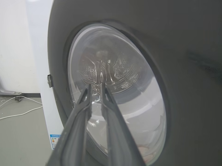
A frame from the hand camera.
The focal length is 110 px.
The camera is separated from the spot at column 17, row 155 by 563 millimetres.
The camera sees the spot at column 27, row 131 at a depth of 710 millimetres.
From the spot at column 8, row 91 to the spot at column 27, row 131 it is 577 millimetres.
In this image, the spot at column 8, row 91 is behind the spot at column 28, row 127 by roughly 254 millimetres.
